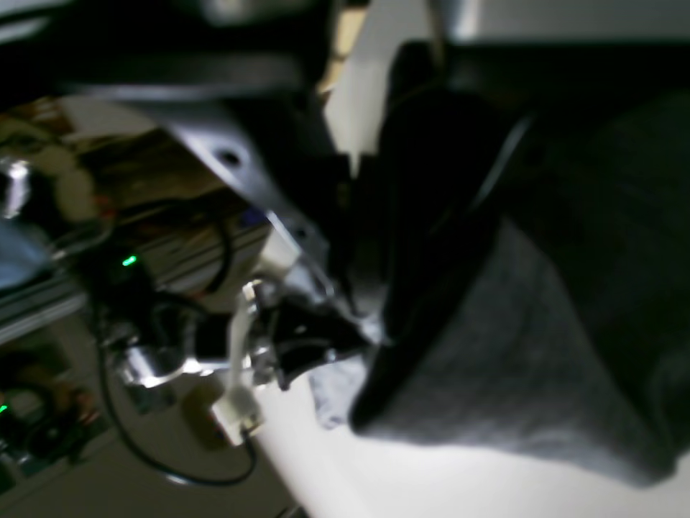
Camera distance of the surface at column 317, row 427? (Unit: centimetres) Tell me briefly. Depth: 61.0 cm.
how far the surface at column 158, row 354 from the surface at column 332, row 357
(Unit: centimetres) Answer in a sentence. They're about 16.8 cm apart.
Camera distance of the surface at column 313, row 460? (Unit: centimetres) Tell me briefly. 69.8 cm, roughly.
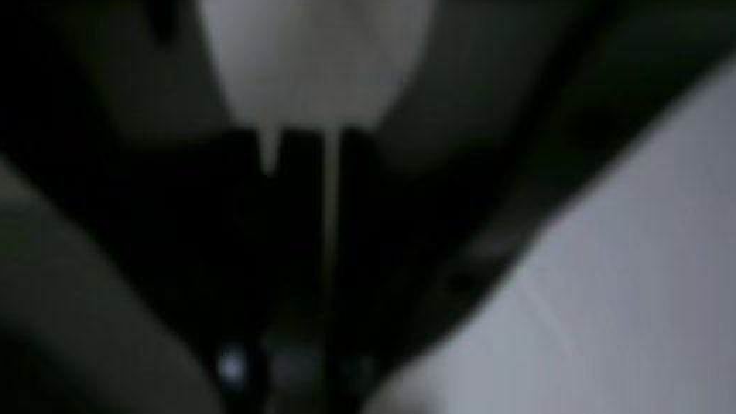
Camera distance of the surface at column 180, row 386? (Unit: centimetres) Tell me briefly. Depth: 15.7 cm.
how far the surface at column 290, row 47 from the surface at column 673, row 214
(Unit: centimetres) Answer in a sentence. They're about 16.5 cm apart.
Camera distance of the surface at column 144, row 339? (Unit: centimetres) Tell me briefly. 15.3 cm, roughly.
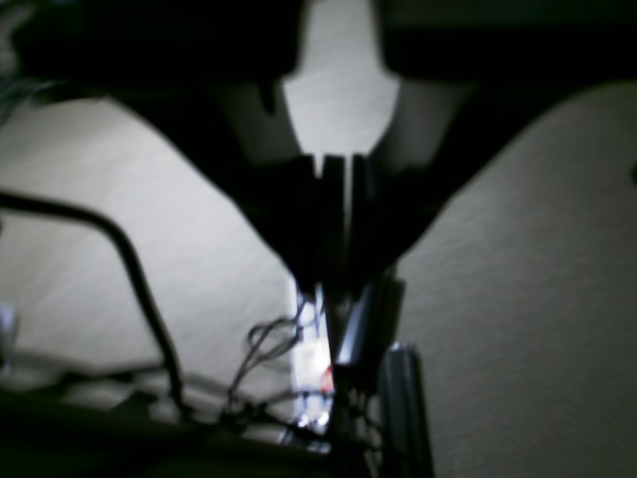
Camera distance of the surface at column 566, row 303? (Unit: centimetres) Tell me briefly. Depth: 52.9 cm.
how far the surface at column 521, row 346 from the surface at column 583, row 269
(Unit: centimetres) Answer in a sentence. They're about 16.8 cm apart.
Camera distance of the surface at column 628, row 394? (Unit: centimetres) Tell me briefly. 45.5 cm, roughly.
